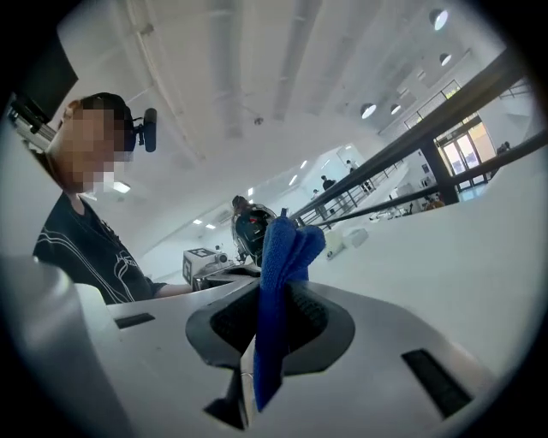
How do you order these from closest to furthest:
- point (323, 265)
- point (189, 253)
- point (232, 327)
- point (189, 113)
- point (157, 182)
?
point (232, 327) < point (189, 253) < point (323, 265) < point (189, 113) < point (157, 182)

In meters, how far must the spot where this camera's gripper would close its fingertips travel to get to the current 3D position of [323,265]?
0.49

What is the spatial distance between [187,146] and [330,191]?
3316 millimetres

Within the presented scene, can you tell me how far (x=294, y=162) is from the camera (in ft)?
14.03

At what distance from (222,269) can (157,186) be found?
402.1cm

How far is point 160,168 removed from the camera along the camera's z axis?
246.2 cm

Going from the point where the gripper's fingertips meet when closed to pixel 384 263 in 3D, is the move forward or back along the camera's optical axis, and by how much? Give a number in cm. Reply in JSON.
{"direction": "forward", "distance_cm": 17.5}

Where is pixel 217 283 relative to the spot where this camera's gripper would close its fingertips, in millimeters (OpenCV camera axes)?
(-91, 62, 91)

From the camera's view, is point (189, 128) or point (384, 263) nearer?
point (384, 263)

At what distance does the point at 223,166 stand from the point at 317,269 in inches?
144.75

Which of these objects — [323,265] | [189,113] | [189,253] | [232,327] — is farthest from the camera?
[189,113]

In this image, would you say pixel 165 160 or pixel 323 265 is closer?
pixel 323 265

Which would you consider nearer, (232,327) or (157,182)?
(232,327)

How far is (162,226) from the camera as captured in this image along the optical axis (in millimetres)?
2951

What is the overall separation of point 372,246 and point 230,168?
12.447 feet

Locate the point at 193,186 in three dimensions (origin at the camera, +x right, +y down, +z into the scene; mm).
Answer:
(-2193, -836, 3165)

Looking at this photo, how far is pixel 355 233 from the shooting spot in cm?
48.4

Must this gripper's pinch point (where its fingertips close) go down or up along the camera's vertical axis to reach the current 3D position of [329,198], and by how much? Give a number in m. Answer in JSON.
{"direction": "up", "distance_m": 0.203}

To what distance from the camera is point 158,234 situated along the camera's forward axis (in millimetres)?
2914

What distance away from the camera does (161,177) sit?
269.3cm

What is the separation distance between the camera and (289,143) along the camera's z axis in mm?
3854

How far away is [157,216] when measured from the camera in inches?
113.14

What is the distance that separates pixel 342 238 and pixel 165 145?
3.46 metres

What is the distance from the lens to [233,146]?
3.28 m

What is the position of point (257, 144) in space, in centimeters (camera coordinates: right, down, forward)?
(-48.7, -216.6, 349.4)

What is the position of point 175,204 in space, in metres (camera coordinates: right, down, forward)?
(-2.706, -0.341, 3.025)

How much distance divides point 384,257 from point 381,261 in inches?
0.78
